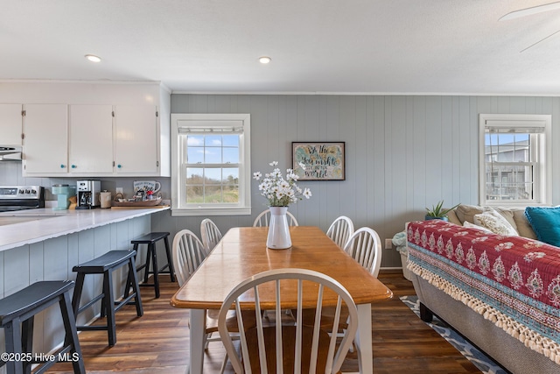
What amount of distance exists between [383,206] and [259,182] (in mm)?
1667

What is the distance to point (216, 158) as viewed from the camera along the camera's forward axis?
3.41 m

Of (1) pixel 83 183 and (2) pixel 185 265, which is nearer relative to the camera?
(2) pixel 185 265

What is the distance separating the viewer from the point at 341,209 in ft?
11.1

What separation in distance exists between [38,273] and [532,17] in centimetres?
380

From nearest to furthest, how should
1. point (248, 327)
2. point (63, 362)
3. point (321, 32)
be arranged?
point (248, 327) → point (63, 362) → point (321, 32)

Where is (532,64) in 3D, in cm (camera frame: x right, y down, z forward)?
(253, -123, 260)

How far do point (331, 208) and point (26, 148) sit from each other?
11.9 ft

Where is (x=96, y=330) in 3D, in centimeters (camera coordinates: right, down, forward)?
(-137, 107, 193)

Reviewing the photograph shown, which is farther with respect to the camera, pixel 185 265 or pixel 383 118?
pixel 383 118

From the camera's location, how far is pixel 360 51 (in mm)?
2309

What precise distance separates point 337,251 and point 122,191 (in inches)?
112

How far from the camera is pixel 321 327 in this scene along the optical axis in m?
1.31

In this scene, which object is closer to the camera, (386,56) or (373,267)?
(373,267)

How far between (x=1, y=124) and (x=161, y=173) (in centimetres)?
180

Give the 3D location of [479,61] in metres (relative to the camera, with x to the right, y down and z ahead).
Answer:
(1.96, -1.22, 2.53)

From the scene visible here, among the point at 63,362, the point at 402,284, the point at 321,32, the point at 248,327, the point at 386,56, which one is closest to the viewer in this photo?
the point at 248,327

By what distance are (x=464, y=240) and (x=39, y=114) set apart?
4.22 meters

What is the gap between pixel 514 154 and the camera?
11.7ft

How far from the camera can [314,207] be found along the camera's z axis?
337cm

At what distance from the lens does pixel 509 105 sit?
349 cm

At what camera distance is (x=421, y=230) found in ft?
6.71

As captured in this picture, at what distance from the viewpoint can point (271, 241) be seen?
67.7 inches
